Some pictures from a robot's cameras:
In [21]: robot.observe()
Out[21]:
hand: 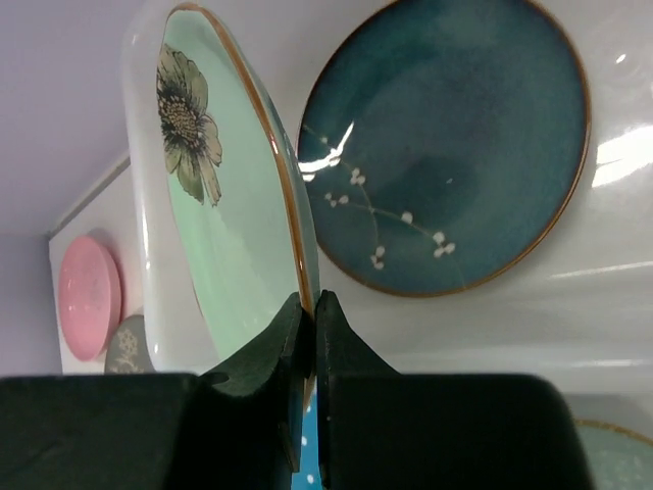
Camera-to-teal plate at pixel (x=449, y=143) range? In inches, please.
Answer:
11.0 in
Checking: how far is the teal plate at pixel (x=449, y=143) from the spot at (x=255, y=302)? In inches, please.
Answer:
6.9 in
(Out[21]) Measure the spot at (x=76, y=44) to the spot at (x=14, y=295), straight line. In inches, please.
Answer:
24.0 in
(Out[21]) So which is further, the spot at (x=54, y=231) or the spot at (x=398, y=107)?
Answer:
the spot at (x=54, y=231)
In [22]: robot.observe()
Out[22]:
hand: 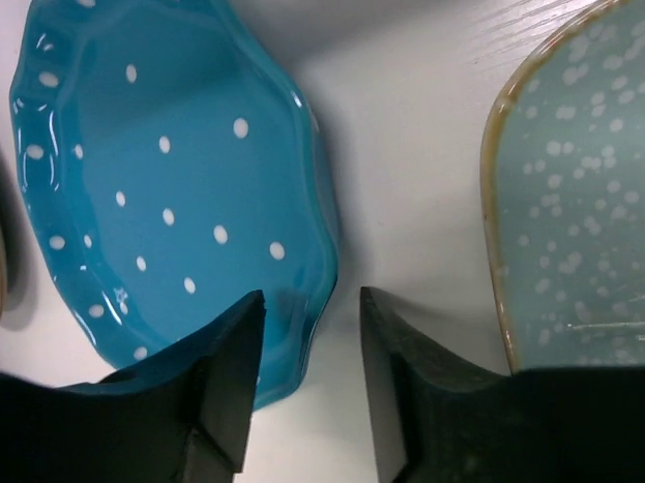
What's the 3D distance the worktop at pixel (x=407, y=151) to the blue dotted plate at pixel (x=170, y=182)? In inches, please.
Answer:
4.3 in
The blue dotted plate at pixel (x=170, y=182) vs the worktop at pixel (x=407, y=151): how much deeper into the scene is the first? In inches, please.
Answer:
2.2 in
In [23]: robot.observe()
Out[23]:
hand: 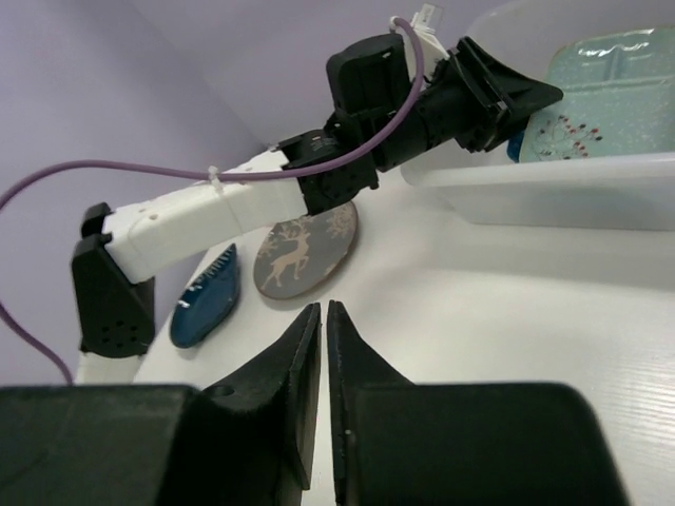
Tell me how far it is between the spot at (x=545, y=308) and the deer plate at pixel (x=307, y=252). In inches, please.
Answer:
15.0 in
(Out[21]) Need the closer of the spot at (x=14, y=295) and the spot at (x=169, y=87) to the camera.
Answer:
the spot at (x=169, y=87)
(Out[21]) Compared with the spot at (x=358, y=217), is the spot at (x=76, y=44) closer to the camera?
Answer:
no
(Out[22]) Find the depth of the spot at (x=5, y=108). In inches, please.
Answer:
9.8 in
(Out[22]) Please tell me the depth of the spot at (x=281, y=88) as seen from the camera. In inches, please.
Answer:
5.2 in
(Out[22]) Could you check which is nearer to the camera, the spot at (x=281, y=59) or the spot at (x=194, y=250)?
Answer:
the spot at (x=281, y=59)
